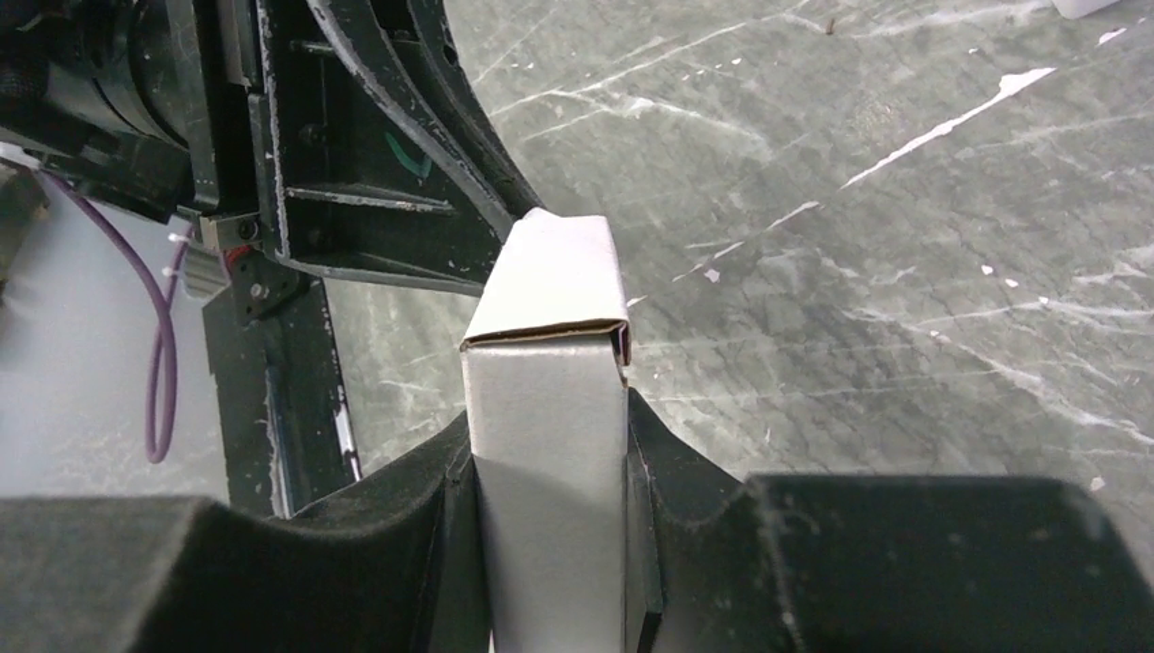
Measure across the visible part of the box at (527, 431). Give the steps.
Real size ≈ 2.5 cm
Edge pixels: (471, 431), (625, 431)
Size in the image = 625 - 471 = 154 px
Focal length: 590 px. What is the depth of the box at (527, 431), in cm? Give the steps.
Depth = focal length · real size / size in the image = 590 · 2.5 / 154 = 9.6 cm
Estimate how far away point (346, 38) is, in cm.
14.7
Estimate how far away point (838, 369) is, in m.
0.274
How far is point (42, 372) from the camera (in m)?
0.589
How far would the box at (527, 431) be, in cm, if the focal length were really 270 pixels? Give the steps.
Depth = focal length · real size / size in the image = 270 · 2.5 / 154 = 4.4 cm
